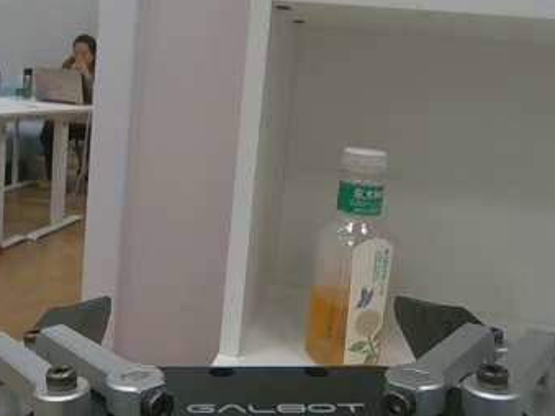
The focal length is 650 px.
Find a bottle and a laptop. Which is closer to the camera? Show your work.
Bottle: at (356, 251), depth ≈ 56.7 cm
Laptop: at (53, 84), depth ≈ 440.6 cm
Comparison: 56.7 < 440.6
Answer: bottle
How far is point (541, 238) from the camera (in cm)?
75.5
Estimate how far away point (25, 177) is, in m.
4.955
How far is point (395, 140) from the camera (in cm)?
77.9
